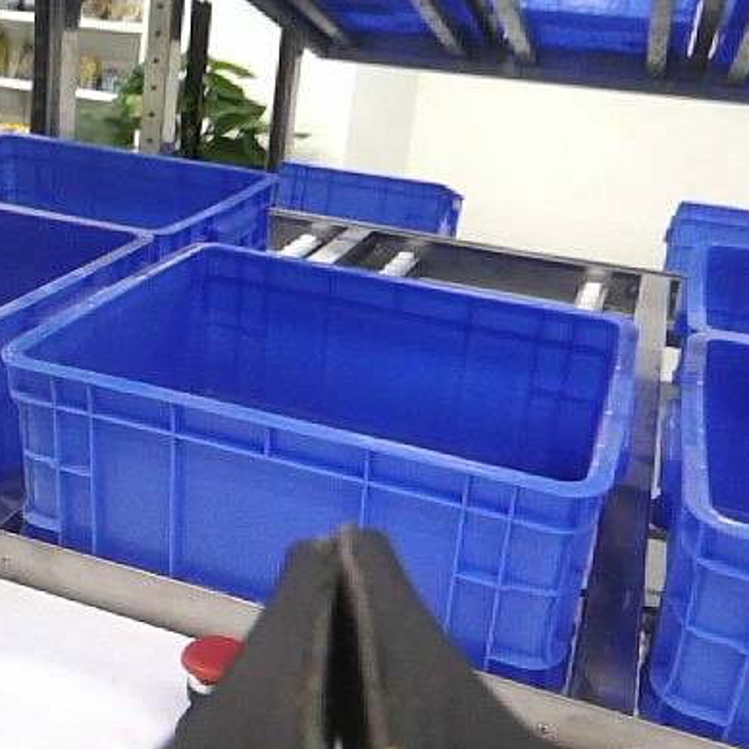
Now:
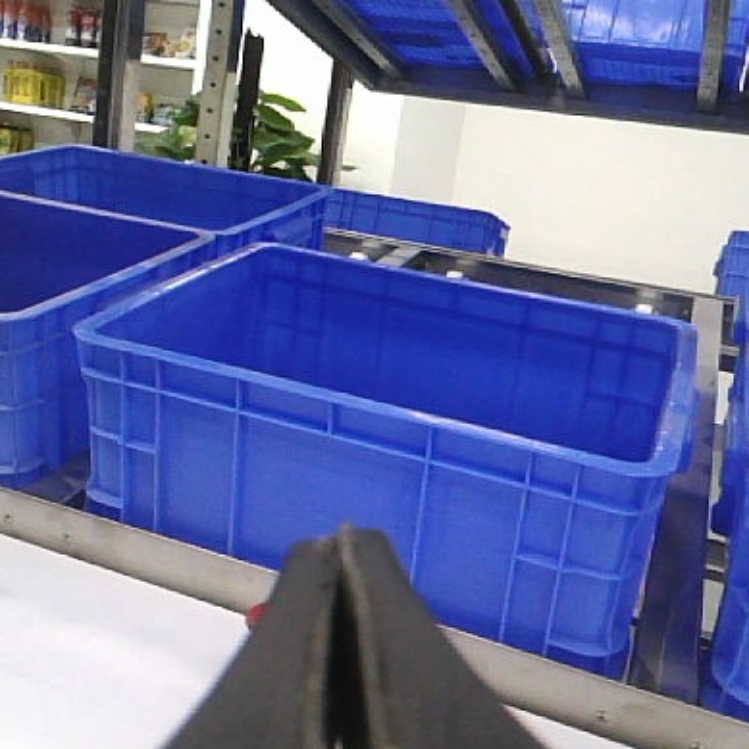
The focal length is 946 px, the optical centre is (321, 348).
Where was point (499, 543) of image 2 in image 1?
[438, 562]
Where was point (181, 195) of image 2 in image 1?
[122, 185]
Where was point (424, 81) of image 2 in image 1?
[375, 49]
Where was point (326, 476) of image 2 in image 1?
[264, 498]
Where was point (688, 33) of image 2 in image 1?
[636, 0]
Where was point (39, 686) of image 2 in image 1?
out of view
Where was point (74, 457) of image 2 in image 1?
[11, 475]
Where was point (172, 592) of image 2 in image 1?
[114, 614]
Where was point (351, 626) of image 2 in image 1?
on the gripper
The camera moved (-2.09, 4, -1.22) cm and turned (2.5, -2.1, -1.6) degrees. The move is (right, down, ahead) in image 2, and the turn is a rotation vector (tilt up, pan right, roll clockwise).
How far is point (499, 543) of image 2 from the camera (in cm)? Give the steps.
In image 1: (438, 562)
Lens distortion: small
Corrected for the turn = (438, 562) rotated by (-2.5, 2.1, 1.6) degrees = (468, 611)
Parallax in y = 611 − 543 = 68 px
Pixels from centre = 611 − 348 = 263 px
Depth = (focal length × move down − pixels from centre × move ahead) / parallax = (946 × 4 − 263 × (-1.22)) / 68 = (3784 − (-320.86)) / 68 = 4104.86 / 68 = 60.4 cm
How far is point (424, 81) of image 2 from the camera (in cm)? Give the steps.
In image 1: (375, 49)
Lens distortion: small
Corrected for the turn = (375, 49) rotated by (-2.5, 2.1, 1.6) degrees = (417, 95)
Parallax in y = 95 − 81 = 14 px
Pixels from centre = 95 − 348 = -253 px
Depth = (focal length × move down − pixels from centre × move ahead) / parallax = (946 × 4 − (-253) × (-1.22)) / 14 = (3784 − 308.66) / 14 = 3475.34 / 14 = 248.2 cm
